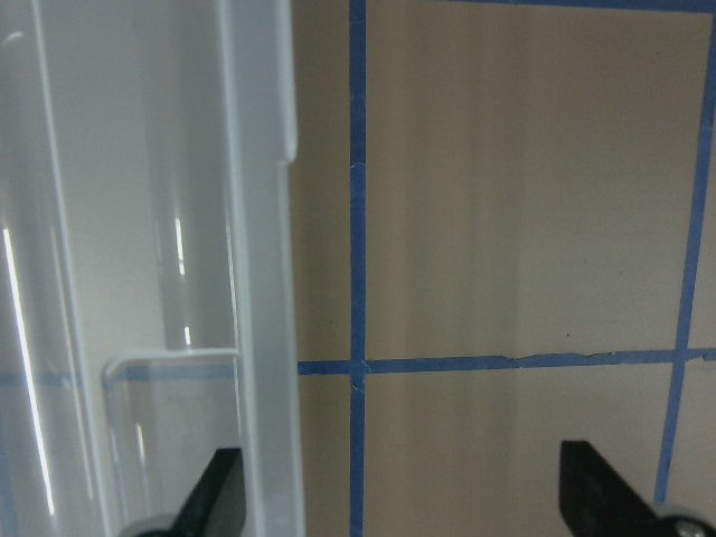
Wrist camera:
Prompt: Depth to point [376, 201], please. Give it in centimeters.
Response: 33.6

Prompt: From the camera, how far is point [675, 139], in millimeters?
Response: 347

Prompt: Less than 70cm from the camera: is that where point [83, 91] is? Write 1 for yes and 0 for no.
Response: 1

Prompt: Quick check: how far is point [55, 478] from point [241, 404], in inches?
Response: 5.3

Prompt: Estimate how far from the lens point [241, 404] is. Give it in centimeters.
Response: 35.5

